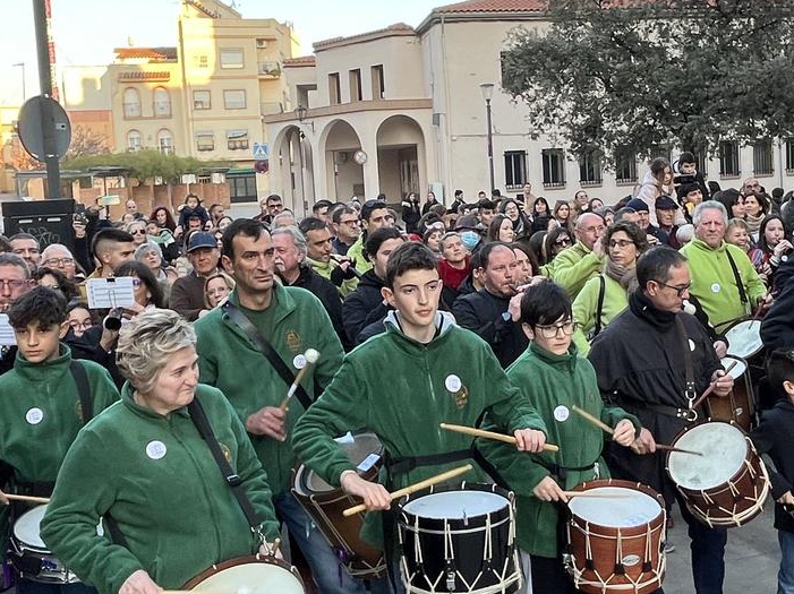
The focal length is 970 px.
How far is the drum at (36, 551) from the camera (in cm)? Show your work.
Edges: (27, 507), (63, 584)
True size ≈ 32.4 cm
Size in the image = √((63 − 27)² + (584 − 507)²) = 85 px
Distance from the camera = focal length × true size / size in the image = 970 × 32.4 / 85 = 369.7 cm
